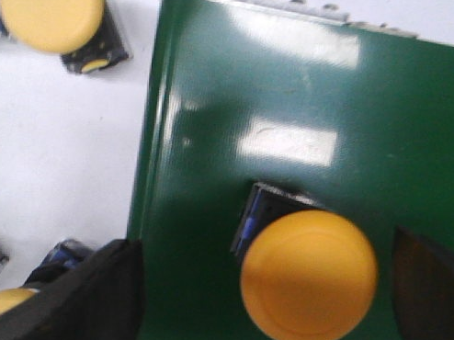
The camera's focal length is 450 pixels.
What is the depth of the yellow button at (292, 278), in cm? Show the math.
Actual size: about 4.7 cm
Opposite edges: (241, 278), (377, 278)
Size in the image = 377 - 241 = 136 px
Distance from the camera = focal length * actual size / size in the image = 450 * 4.7 / 136 = 15.6 cm
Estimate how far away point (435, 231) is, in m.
0.20
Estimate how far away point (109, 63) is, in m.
0.22
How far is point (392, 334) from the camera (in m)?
0.21
